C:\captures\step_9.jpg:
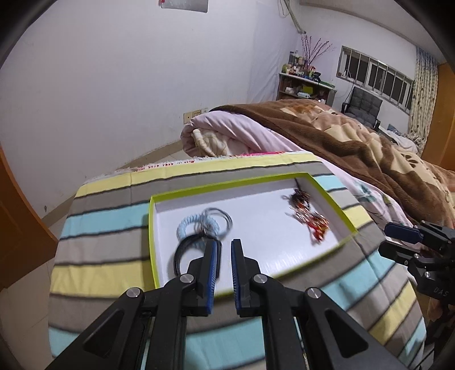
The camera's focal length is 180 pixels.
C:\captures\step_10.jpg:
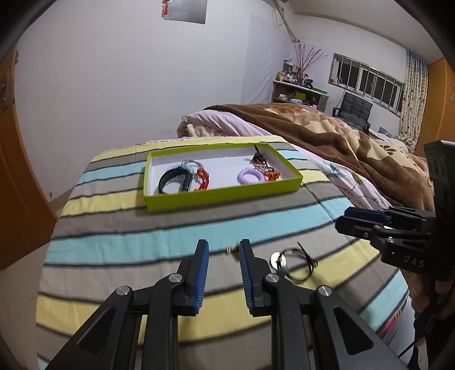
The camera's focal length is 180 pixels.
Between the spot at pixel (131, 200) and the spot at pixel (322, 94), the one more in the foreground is the spot at pixel (131, 200).
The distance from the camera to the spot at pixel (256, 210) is 27.7 cm.
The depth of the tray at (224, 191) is 26.6 cm.
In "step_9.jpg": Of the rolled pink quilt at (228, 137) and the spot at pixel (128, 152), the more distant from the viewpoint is the spot at pixel (128, 152).
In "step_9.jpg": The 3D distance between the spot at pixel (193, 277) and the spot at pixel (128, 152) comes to 122.7 cm.
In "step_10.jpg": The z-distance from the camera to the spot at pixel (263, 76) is 180.2 cm.
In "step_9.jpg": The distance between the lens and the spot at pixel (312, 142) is 58.0 cm.
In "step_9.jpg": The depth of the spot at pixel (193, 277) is 7.8 cm.
